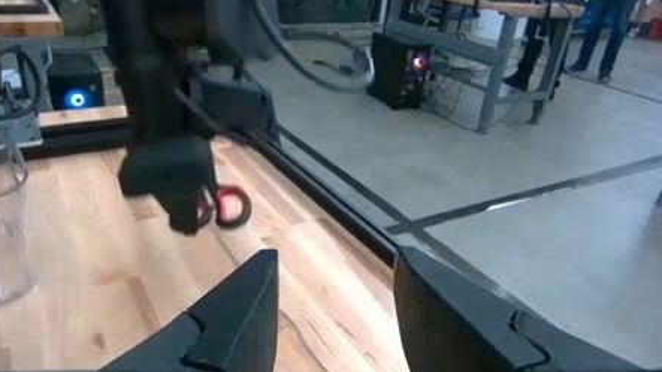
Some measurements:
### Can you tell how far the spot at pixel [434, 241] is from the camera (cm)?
217.1 cm.

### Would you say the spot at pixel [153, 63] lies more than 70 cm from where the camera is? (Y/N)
N.

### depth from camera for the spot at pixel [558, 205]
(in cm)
259.5 cm.

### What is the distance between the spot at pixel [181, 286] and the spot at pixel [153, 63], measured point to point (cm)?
20.6 cm.

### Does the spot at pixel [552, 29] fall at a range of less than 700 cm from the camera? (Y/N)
Y.

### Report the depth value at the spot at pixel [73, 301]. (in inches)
16.0 in.

